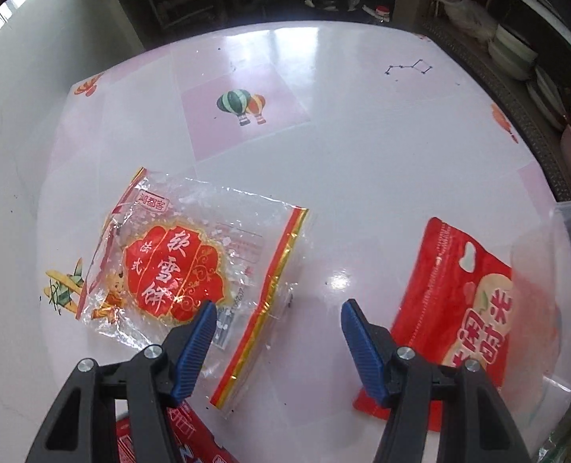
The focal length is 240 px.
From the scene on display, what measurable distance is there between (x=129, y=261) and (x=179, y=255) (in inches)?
1.84

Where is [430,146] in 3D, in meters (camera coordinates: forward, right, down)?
(0.174, 0.125, -0.075)

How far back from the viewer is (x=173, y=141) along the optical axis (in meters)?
0.183

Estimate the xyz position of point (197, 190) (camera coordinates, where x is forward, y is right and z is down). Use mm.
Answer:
(174, -66, -31)

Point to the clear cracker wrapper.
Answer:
(197, 264)

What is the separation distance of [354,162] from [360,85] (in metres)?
0.096

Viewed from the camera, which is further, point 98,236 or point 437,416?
point 98,236

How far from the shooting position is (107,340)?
0.442 ft

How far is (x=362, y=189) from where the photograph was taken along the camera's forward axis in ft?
0.537

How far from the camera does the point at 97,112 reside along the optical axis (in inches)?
8.22

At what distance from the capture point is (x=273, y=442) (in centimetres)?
11.4

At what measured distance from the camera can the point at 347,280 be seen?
14.6cm

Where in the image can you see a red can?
(185, 454)

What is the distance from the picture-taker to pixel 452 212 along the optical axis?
156mm

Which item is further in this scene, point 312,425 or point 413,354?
point 312,425

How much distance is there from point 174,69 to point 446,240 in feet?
1.062

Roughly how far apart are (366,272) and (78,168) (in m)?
0.289

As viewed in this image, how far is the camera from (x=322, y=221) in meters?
0.158

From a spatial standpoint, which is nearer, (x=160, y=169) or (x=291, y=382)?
(x=291, y=382)
